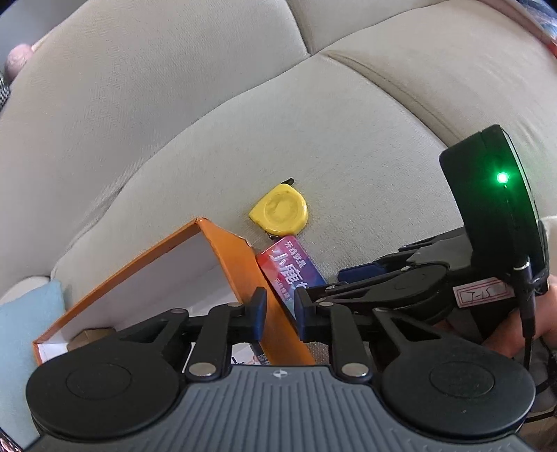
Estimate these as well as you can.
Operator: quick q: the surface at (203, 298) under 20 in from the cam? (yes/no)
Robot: yes
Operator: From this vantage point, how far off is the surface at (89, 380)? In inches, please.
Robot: 1.8
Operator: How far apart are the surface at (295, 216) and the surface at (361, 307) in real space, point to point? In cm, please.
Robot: 13.7
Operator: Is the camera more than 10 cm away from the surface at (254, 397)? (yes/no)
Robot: no
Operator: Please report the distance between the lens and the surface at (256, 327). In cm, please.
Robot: 9.7
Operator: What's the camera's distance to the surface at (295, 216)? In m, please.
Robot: 0.239
